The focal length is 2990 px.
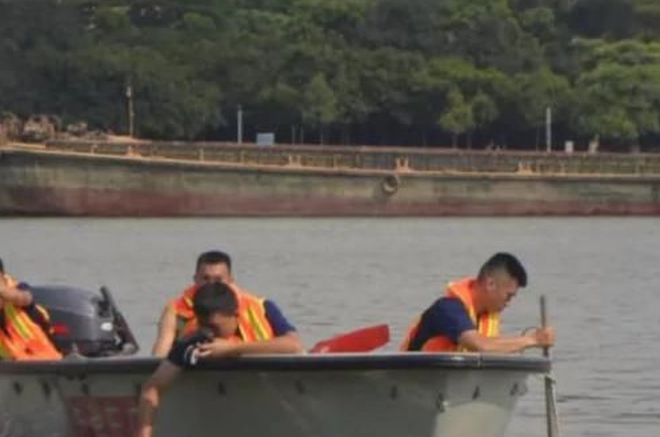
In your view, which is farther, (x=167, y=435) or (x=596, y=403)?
(x=596, y=403)

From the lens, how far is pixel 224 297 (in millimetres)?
17795

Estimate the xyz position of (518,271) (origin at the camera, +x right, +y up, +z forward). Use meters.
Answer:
(1.11, -0.31, 17.81)

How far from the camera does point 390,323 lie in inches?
1577

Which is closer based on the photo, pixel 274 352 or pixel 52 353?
pixel 274 352

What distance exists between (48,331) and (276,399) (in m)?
4.03

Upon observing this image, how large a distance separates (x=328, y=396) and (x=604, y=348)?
1824 cm

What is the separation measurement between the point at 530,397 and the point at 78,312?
6.45 metres

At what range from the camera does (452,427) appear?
59.3 feet

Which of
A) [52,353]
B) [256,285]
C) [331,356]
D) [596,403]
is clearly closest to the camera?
[331,356]

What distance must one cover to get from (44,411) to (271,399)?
2.86 meters

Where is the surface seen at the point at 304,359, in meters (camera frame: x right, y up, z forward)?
(-0.15, -0.83, 17.68)

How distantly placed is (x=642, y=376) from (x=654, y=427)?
5968mm

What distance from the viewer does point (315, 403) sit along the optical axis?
18.1 metres

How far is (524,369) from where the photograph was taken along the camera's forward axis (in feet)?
58.2

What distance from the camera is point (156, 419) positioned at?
19.0 m

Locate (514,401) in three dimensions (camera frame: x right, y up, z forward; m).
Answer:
(1.13, -1.12, 18.35)

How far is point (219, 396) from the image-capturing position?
1840 centimetres

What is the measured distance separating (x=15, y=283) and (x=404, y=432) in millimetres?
4839

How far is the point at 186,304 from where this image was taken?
61.7 feet

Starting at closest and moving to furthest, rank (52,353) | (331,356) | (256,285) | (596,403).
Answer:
(331,356) → (52,353) → (596,403) → (256,285)

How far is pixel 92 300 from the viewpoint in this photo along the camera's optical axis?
2242cm
